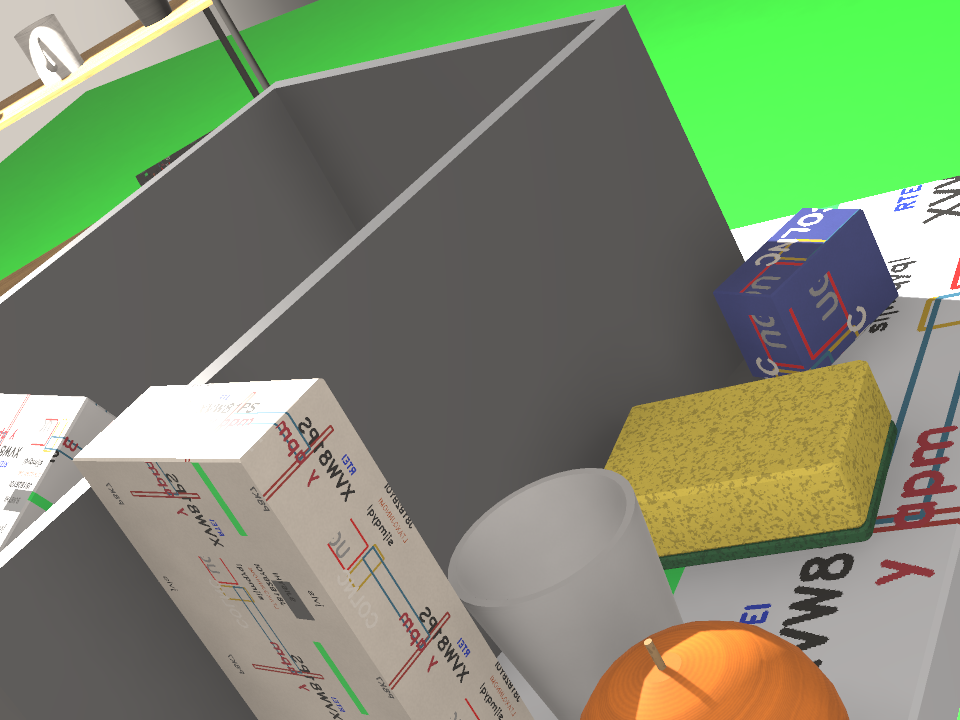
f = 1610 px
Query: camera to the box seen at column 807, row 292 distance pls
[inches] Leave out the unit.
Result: 27.2
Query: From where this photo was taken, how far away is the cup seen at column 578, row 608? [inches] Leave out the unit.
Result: 19.8
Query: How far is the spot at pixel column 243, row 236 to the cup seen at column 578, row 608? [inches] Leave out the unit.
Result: 16.2
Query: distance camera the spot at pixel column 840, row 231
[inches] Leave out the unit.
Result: 27.5
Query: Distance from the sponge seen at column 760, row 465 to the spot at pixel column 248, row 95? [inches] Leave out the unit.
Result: 189.2
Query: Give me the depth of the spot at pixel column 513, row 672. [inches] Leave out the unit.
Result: 24.7
